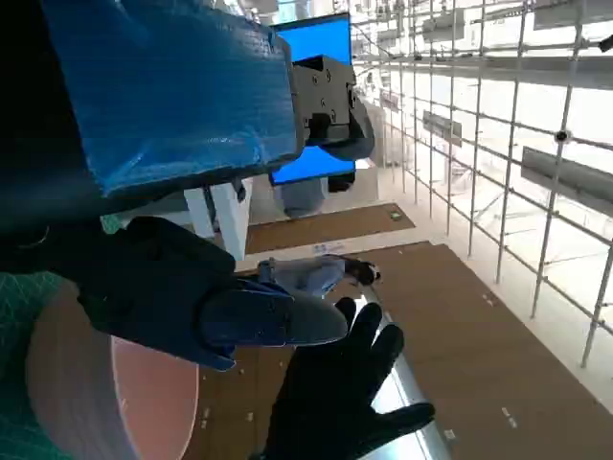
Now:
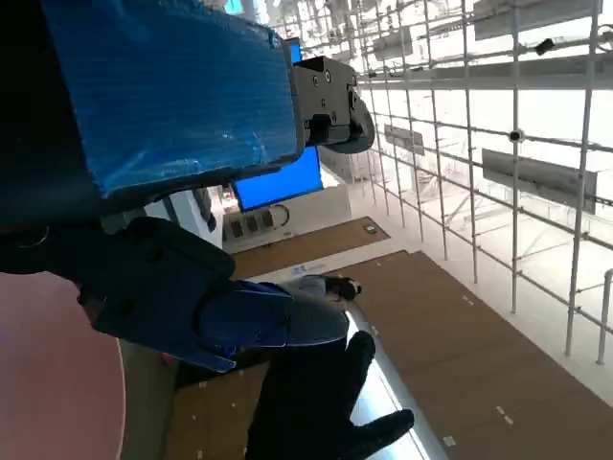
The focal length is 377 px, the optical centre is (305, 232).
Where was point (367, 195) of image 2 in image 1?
[397, 181]
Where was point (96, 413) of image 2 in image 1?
[129, 370]
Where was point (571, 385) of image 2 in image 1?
[583, 398]
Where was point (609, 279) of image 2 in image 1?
out of view
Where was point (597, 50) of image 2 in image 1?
out of view
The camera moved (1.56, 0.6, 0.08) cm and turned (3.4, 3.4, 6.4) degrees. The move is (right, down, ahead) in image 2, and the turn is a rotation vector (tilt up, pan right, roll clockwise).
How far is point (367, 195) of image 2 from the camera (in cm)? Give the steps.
In image 1: (397, 181)
Lens distortion: small
With the camera's turn undone = (397, 181) rotated by (-3.4, -3.4, -6.4) degrees = (368, 196)
Shift in x = 368 - 367 = 1 px, too small to triangulate
Depth by eye ≈ 491.4 cm
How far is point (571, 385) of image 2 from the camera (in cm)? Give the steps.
In image 1: (583, 398)
Lens distortion: small
With the camera's turn undone = (583, 398) rotated by (-3.4, -3.4, -6.4) degrees = (574, 387)
Shift in x = 574 - 571 = 3 px, too small to triangulate
Depth by eye ≈ 198.0 cm
